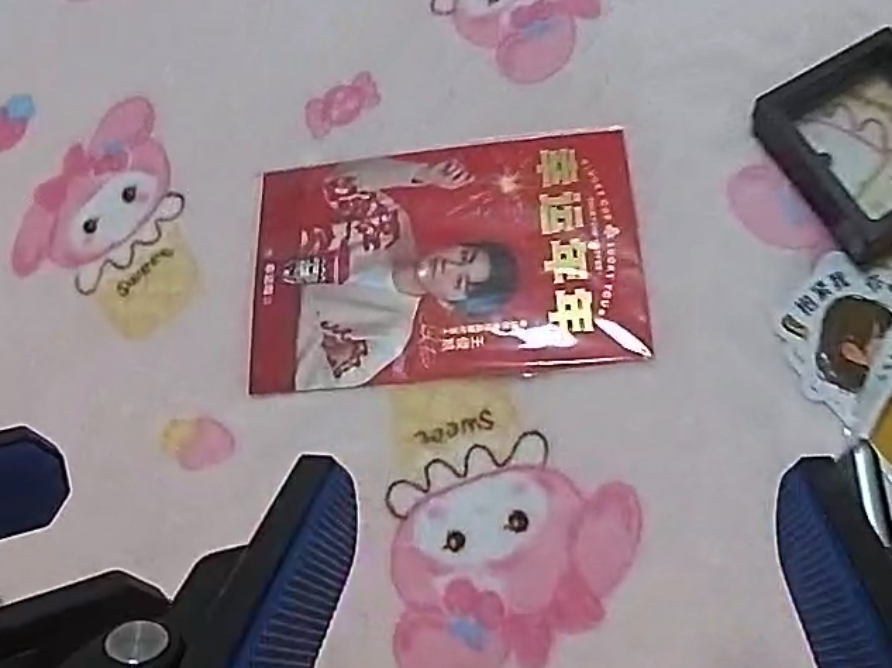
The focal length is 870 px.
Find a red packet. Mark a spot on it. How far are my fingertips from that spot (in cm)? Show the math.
Where the fingertips would meet: pixel (569, 487), depth ≈ 12.9 cm
Red packet: pixel (492, 257), depth ≈ 29.7 cm
Forward = object depth − fingertip depth = 29.7 − 12.9 = 16.8 cm
Right of the fingertips ≈ -2.5 cm
Down from the fingertips ≈ -3.3 cm
Total distance = √(forward² + right² + down²) = √(16.8² + (-2.5)² + (-3.3)²) = 17.3 cm
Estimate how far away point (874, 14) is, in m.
0.331
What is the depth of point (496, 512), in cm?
25.8
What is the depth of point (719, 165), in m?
0.309
